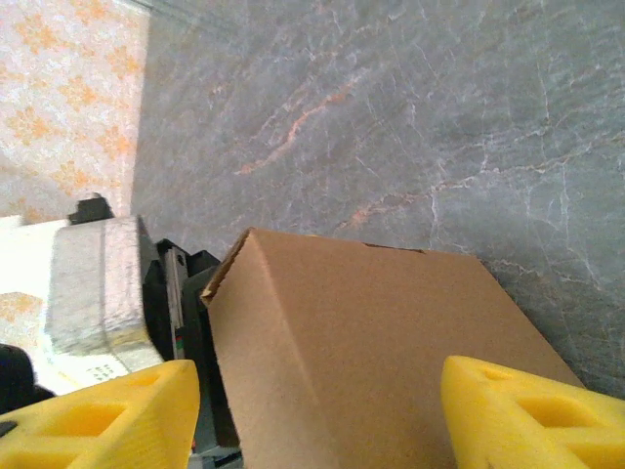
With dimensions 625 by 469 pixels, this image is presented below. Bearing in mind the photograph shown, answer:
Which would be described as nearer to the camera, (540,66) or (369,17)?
(540,66)

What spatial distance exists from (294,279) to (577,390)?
0.07 m

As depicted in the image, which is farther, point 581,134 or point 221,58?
point 221,58

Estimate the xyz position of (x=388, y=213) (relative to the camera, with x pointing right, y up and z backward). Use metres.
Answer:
(0.048, 0.012, -0.258)

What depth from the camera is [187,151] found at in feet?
1.67

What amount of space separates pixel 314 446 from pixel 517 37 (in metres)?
0.22

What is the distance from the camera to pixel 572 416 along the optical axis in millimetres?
69

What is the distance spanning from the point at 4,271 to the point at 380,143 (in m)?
0.22

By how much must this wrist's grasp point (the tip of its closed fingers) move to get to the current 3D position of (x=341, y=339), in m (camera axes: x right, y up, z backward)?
(0.006, 0.006, -0.010)

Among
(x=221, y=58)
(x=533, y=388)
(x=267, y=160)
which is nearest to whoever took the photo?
(x=533, y=388)

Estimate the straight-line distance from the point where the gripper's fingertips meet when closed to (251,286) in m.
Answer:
0.03

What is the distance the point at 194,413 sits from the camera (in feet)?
0.30

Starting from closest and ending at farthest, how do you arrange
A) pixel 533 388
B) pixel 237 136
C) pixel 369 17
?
pixel 533 388, pixel 369 17, pixel 237 136

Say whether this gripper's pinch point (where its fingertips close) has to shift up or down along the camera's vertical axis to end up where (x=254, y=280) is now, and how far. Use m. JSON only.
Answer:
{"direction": "up", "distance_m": 0.021}

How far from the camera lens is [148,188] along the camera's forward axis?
61.8cm

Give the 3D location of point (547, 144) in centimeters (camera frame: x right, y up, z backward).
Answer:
(11.4, 4.3, -18.8)

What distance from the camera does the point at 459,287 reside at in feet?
0.54

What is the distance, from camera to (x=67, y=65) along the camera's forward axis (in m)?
0.62

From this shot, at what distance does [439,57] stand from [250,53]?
0.24 meters

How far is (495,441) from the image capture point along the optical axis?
0.07m

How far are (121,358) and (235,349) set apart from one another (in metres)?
0.03

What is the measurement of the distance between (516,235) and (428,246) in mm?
52

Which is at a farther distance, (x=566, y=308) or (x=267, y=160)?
(x=267, y=160)

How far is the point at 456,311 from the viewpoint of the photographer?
0.15m

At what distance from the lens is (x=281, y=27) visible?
363 millimetres

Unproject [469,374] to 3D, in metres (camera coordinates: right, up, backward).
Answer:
(0.032, -0.030, -0.079)

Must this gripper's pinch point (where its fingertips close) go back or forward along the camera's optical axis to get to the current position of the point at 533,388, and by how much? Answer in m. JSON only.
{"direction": "back", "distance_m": 0.021}
